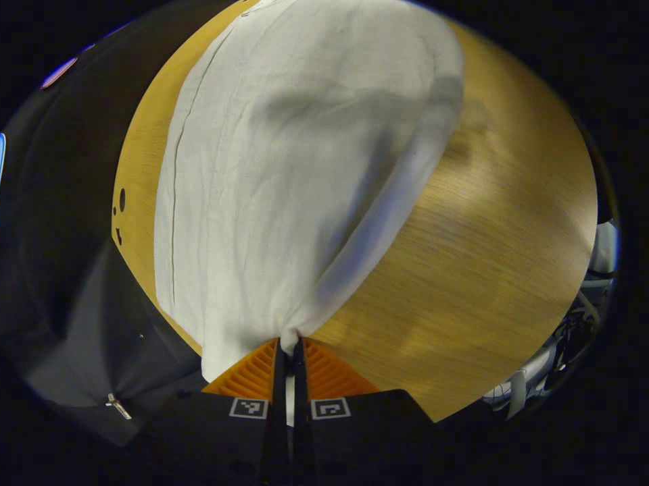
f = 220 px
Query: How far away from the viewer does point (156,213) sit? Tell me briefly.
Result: It's about 18.0 centimeters away.
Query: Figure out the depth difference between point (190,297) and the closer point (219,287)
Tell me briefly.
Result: Close to 2.7 centimeters.
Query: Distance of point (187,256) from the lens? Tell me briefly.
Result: The depth is 16.1 centimeters.
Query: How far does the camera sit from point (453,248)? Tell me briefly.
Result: Estimated at 8.2 centimeters.
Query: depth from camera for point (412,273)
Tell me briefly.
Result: Close to 9.2 centimeters.
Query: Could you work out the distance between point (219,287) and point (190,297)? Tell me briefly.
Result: Around 5.9 centimeters, point to point.
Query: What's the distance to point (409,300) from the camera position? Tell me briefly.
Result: Estimated at 9.3 centimeters.
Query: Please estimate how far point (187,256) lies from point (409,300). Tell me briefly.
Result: Around 17.3 centimeters, point to point.
